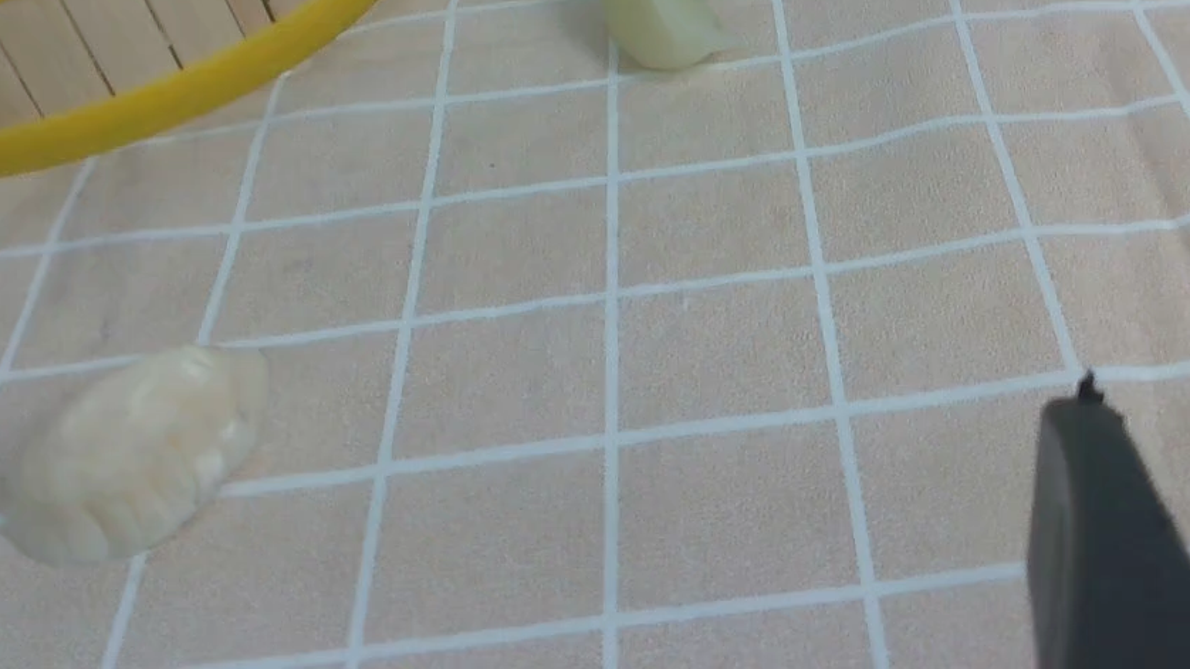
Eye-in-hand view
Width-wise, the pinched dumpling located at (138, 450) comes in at 0.03 m.
